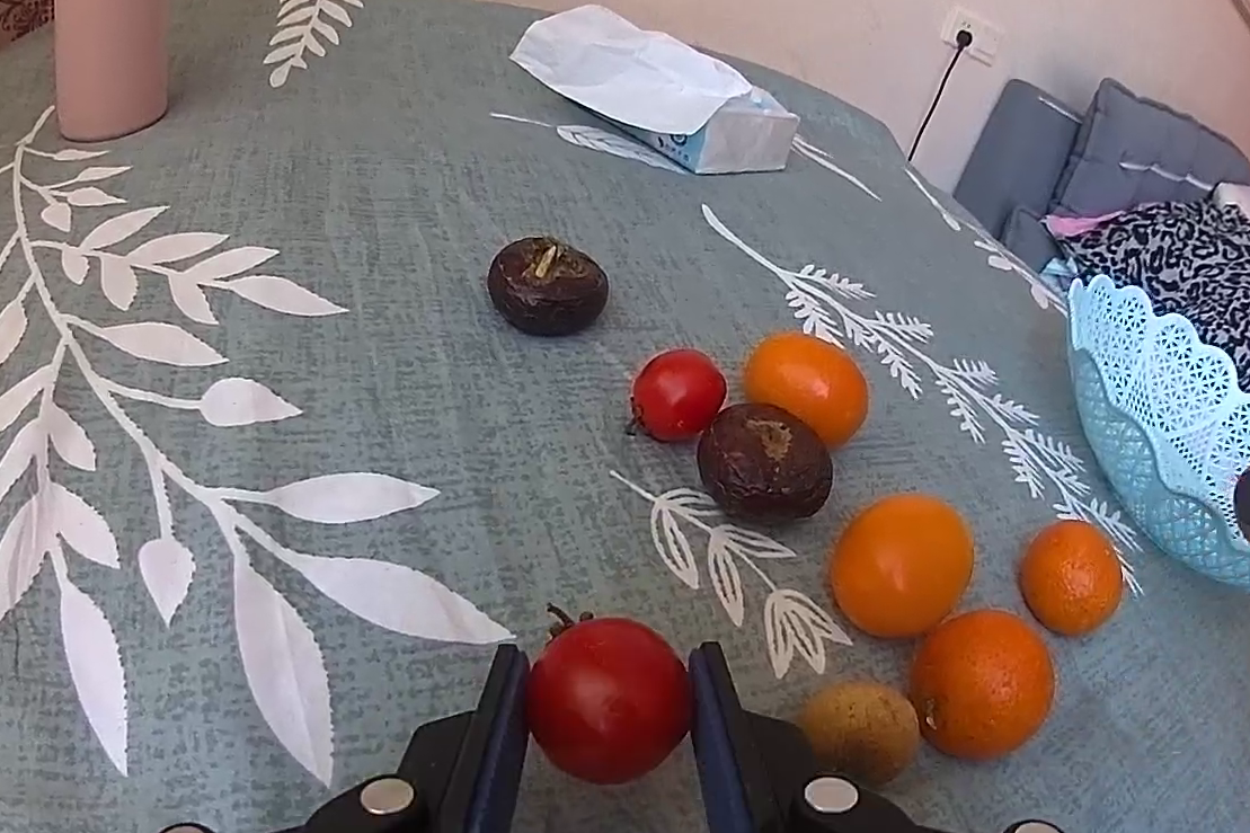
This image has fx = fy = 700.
- Should a centred tool travel away from or towards the right side of the frame to grab the pink bottle at (111, 55)?
- away from
- Would it be wrong to say the pink bottle at (111, 55) is in the left half of the picture?
- no
- Does nudging the orange fruit at (900, 564) on its left side, as the camera sees it, move it farther or closer, relative to the red tomato at (605, 691)?
- farther
- Would the lens need a shorter focus distance for the orange fruit at (900, 564) than for the red tomato at (605, 691)?
- no
- To get the red tomato at (605, 691) sharp after focusing on the pink bottle at (111, 55), would the focus have to move closer in?
- yes
